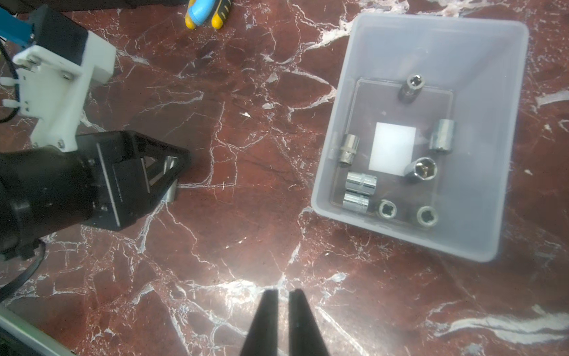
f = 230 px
Camera distance of the translucent storage box @ (x=436, y=24) in centimeters? Digits only.
16.0

Find the depth of point (x=50, y=265). (in centimeters) Digits only.
28.9

Find the depth of point (x=452, y=65). (in centimeters) Digits only.
19.0

How far into the scene is point (x=433, y=139), counting from the camera in centimeters? Digits only.
20.1

